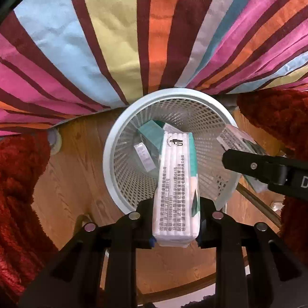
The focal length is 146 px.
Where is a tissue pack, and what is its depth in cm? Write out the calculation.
Location: (176, 187)
Endpoints: (157, 188), (199, 190)
Size in the image = sqrt((199 - 157)^2 + (190 - 188)^2) = 42 px
Physical size ≈ 2.3 cm
Distance = focal length * physical size / size in the image = 146 * 2.3 / 42 = 8.0 cm
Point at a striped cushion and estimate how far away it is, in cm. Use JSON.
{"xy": [128, 47], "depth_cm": 8.9}
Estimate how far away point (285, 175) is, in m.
0.059
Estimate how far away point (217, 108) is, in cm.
23.6
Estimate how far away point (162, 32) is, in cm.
8.2
